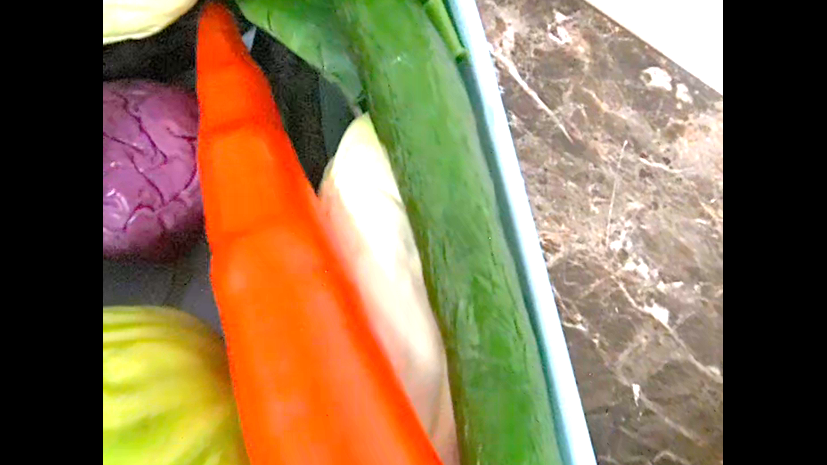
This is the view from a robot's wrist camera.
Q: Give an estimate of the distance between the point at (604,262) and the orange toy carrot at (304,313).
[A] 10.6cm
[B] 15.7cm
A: B
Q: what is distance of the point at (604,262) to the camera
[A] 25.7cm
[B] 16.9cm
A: A
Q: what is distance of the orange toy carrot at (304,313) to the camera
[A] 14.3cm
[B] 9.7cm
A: A
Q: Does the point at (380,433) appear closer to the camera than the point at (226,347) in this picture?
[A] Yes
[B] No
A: A
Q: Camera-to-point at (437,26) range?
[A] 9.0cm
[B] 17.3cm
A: B
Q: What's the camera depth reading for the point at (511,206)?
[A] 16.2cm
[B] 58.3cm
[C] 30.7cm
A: A
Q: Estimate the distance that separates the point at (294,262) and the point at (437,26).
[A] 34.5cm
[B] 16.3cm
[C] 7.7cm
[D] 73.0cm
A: C
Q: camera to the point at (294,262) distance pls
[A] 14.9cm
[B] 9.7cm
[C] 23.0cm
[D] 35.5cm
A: A
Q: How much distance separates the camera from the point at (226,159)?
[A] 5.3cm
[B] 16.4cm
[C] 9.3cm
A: B
